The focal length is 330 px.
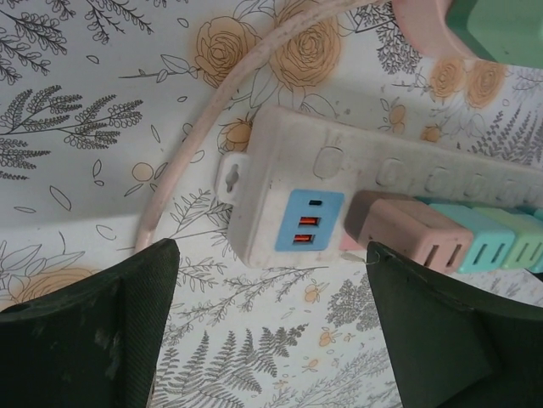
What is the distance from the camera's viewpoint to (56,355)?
6.7cm

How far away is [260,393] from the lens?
0.266 m

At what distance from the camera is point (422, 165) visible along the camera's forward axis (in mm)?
188

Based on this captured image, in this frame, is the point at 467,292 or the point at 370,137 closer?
the point at 467,292

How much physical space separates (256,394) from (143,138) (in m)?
0.222

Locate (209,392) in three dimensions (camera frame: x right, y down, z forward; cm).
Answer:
(-4.3, 13.5, 23.8)

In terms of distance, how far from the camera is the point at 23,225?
5.47 inches

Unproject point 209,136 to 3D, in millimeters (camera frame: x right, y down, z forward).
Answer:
(-28, -32, 158)

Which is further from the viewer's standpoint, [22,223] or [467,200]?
[467,200]

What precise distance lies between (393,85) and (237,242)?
12.8cm

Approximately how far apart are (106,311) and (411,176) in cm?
16.7

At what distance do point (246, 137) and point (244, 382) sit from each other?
7.46 inches

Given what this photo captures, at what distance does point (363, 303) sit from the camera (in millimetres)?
277

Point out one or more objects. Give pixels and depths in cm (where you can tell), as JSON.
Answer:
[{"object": "pink adapter", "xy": [407, 235], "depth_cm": 14.2}, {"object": "blue USB panel", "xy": [308, 221], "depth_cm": 17.0}, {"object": "pale cable", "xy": [204, 127]}]

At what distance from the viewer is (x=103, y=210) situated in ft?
0.495

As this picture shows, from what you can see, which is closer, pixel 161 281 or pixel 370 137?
pixel 161 281

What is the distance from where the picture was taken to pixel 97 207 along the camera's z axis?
14.9 centimetres

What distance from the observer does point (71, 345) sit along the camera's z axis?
0.072 metres
